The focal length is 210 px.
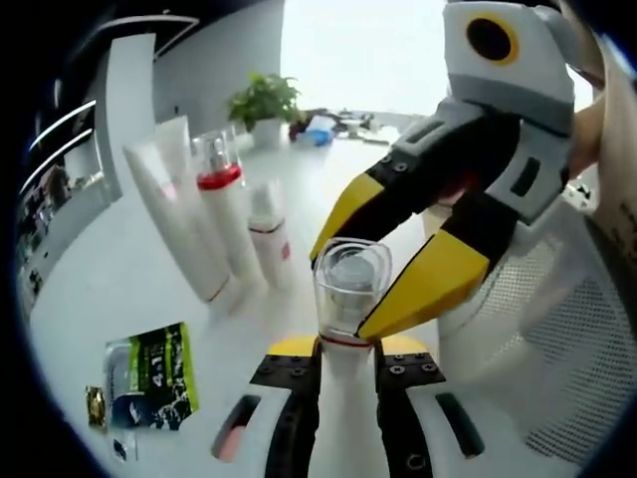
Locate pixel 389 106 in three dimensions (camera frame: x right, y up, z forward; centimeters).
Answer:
(50.1, 138.1, 173.1)

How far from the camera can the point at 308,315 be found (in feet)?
0.65

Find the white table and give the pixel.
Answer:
(100, 289)

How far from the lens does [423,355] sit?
3.18 inches

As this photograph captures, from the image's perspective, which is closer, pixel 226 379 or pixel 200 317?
pixel 226 379

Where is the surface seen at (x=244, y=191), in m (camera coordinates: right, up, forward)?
(-0.075, 0.042, 0.151)

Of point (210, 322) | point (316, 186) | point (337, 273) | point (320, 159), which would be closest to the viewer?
point (337, 273)

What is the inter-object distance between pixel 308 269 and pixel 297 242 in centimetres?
5.6

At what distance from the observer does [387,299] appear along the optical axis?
0.07m

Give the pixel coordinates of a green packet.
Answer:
(159,375)

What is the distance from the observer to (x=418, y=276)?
0.208 ft

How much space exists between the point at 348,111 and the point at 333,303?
1585mm

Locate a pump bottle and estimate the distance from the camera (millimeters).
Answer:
[228, 213], 167 millimeters

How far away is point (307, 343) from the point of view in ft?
0.32

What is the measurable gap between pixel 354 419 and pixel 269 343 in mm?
101

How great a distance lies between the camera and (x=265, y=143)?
0.80m

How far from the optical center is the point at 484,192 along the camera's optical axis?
6.1cm

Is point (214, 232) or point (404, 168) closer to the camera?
point (404, 168)

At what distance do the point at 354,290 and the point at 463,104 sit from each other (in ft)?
0.40

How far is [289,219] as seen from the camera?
13.25 inches
